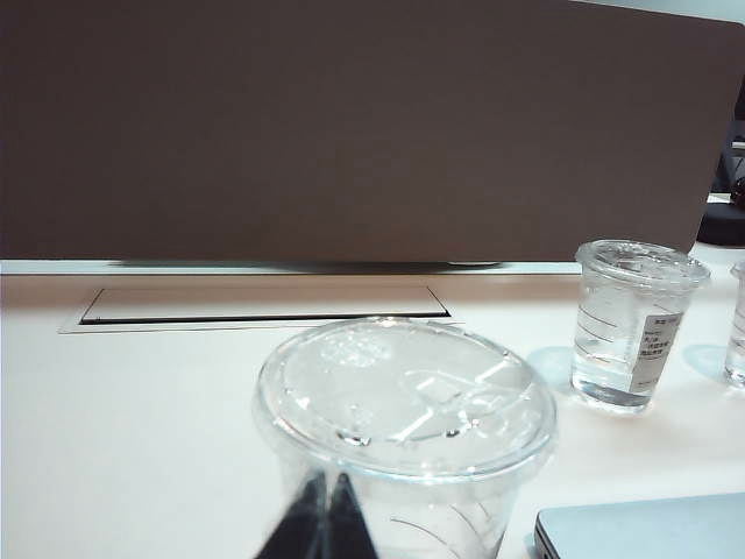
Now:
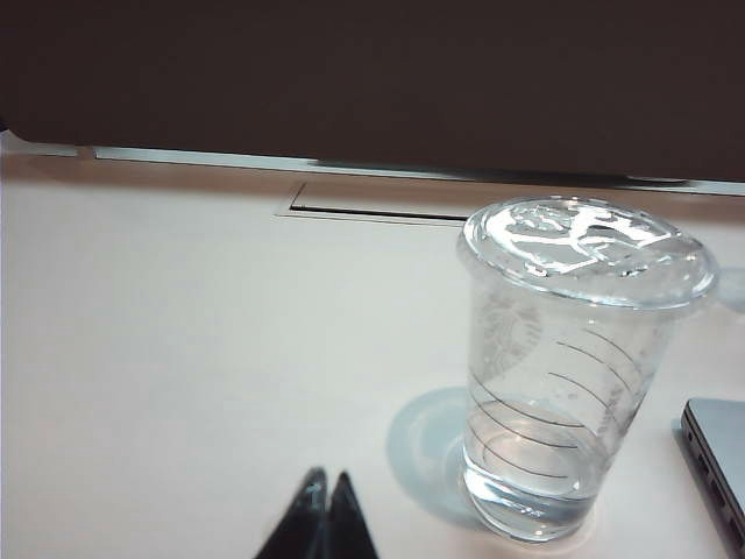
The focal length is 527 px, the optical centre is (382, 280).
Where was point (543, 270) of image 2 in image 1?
[360, 438]
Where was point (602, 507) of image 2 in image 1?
out of view
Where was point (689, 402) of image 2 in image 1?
[540, 514]
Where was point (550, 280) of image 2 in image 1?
[369, 450]
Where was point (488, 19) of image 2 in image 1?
[298, 116]
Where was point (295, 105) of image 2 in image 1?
[84, 201]
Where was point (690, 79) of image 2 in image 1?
[489, 174]
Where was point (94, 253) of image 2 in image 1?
out of view
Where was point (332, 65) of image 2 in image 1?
[128, 158]
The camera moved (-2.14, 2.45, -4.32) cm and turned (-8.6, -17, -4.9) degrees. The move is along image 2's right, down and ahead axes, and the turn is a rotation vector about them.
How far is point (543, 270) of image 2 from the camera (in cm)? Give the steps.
In image 1: (360, 438)
Lens distortion: small
Corrected for the turn = (360, 438) rotated by (8.6, 17, 4.9) degrees = (507, 362)
Parallax in y = 362 - 270 = 92 px
Pixels from centre = 362 - 280 = 82 px
Depth = (focal length * move down - pixels from centre * move ahead) / parallax = (527 * 2.45 - 82 * (-4.32)) / 92 = (1291.15 - (-354.24)) / 92 = 1645.39 / 92 = 17.9 cm
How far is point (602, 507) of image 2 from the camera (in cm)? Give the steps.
In image 1: out of view, so can't triangulate
Depth ≈ 27.8 cm
